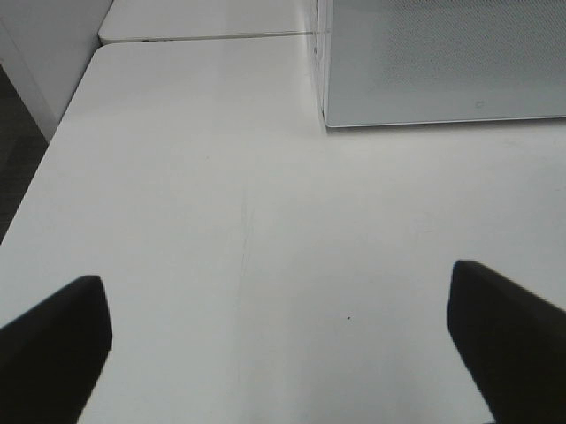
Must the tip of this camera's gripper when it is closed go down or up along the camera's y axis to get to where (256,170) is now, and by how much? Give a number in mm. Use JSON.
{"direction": "up", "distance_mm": 57}

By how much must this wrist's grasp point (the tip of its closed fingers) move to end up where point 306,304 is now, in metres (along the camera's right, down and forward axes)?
(0.022, 0.068, 0.270)

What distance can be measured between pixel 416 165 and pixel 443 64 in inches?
4.41

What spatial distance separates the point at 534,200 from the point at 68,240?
1.582 ft

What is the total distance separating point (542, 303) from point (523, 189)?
1.403 feet

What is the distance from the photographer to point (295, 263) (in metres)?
0.420

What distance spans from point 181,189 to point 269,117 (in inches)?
6.20

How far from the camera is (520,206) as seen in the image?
452 mm

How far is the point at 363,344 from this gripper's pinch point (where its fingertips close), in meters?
0.269

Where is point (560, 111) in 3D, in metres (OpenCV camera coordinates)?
(0.329, -0.096, 0.521)

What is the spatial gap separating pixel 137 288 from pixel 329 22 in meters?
0.318

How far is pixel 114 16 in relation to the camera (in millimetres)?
780

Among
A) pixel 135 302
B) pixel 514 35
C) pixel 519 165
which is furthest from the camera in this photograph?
pixel 519 165

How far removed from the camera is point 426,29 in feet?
1.436

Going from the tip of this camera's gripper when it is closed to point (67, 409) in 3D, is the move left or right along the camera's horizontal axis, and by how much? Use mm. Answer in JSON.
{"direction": "left", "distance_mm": 48}

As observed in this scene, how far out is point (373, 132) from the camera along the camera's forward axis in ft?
1.775

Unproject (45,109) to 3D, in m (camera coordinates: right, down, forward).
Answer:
(-0.309, -0.109, 0.577)

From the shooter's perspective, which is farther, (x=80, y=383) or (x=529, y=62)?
(x=529, y=62)

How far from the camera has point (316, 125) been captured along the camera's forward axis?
1.823ft

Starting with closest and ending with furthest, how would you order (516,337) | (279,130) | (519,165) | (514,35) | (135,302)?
1. (516,337)
2. (135,302)
3. (514,35)
4. (519,165)
5. (279,130)

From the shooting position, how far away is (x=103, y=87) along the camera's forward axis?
637 mm

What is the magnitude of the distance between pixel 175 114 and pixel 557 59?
1.484ft

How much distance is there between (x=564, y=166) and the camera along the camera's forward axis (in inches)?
19.09

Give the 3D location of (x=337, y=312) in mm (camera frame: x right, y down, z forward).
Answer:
(49, 105, 384)

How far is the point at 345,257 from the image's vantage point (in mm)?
422

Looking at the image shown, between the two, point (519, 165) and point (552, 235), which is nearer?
point (552, 235)
